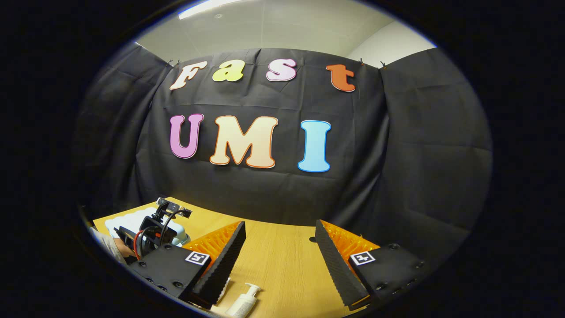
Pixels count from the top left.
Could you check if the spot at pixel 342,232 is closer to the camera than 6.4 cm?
No.

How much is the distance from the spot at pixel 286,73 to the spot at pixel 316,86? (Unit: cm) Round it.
The distance is about 22 cm.

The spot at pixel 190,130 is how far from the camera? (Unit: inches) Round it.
The depth is 28 in.

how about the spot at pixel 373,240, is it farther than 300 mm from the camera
Yes.

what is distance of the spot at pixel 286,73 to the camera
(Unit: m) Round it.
Approximately 0.74 m.

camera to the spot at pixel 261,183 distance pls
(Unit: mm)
740 mm or so.

